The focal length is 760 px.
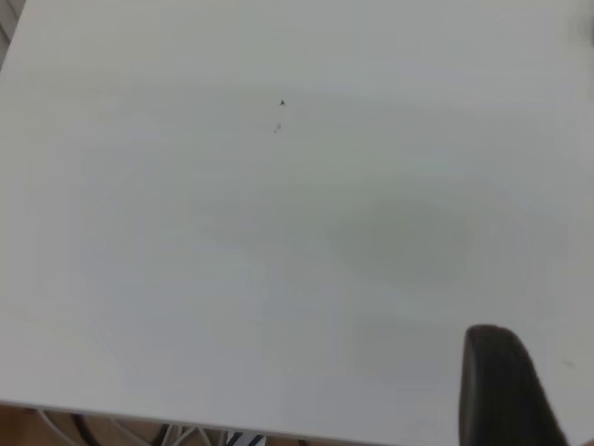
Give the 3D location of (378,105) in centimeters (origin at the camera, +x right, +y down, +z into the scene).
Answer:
(5.9, -8.5, 54.8)

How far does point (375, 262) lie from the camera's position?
0.497 meters

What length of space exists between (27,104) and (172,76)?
10.7 centimetres

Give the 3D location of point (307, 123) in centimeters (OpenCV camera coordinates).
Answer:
(0.8, -7.2, 54.5)

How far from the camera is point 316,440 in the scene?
460 millimetres

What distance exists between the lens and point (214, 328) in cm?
48.6

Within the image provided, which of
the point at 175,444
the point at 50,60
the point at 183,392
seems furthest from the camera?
the point at 175,444

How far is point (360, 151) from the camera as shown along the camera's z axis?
1.747ft

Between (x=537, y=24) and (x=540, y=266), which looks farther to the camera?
(x=537, y=24)

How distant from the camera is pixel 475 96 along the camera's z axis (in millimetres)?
545

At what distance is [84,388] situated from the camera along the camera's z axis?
47.7 centimetres

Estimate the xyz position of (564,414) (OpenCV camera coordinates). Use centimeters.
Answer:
(15.9, 11.3, 44.9)

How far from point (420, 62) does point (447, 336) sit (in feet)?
0.689

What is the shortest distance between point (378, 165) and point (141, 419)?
8.93 inches

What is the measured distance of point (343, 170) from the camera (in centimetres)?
52.7

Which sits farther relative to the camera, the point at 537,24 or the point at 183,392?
the point at 537,24

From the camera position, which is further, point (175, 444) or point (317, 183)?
point (175, 444)

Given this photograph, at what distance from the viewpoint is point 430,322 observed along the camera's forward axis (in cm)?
47.8

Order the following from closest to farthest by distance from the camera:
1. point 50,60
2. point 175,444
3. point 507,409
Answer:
point 507,409 → point 50,60 → point 175,444

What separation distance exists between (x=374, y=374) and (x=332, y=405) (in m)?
0.032

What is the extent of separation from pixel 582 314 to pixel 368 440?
0.156 m

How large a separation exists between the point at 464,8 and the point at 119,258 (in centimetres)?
31.9

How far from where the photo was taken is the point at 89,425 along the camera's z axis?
1.554 meters
